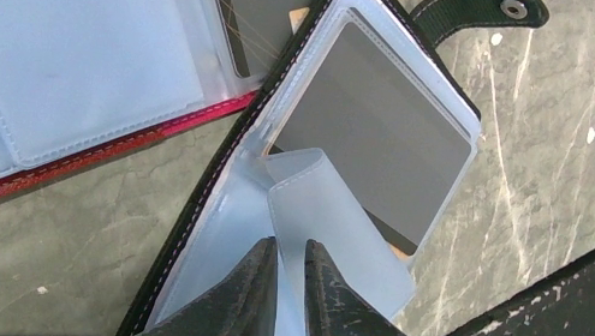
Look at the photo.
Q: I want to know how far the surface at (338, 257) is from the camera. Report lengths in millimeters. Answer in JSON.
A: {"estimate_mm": 171}
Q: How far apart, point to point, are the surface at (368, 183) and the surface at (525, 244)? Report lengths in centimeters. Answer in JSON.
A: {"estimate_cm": 13.1}
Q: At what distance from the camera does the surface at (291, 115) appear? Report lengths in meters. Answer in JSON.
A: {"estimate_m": 0.170}
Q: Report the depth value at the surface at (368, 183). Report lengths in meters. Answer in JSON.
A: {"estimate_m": 0.192}
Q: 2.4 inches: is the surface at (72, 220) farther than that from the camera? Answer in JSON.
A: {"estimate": true}
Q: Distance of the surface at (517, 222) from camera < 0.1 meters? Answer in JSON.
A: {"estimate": false}
